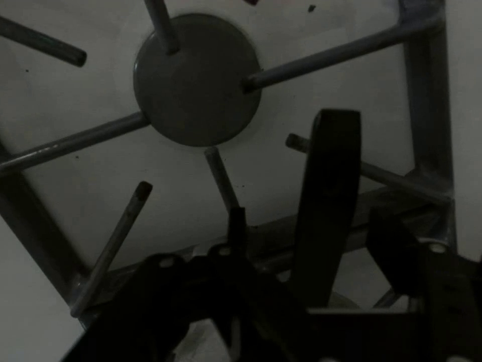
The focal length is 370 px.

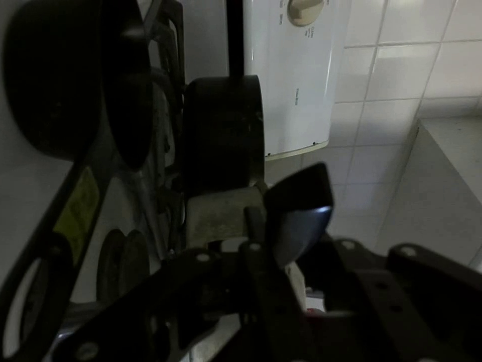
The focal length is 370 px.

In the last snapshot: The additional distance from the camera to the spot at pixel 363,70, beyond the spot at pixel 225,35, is 146 millimetres.
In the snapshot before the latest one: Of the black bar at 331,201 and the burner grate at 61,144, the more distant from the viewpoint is the burner grate.
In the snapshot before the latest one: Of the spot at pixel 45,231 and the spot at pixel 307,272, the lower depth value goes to the spot at pixel 307,272.
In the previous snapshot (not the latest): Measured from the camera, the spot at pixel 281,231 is 240 millimetres away.
